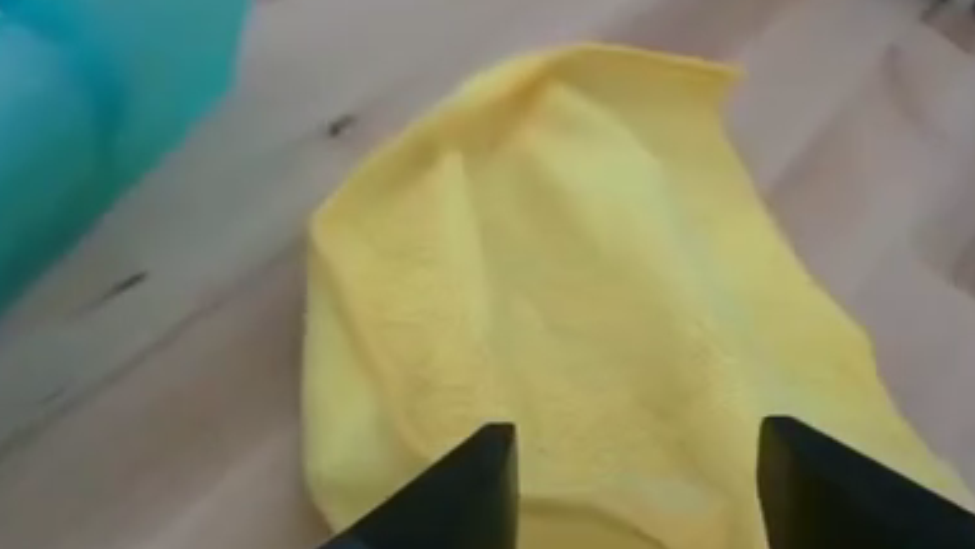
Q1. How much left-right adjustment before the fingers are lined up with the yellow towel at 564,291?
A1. left: 0.9 centimetres

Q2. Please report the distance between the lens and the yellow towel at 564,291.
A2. around 21.9 centimetres

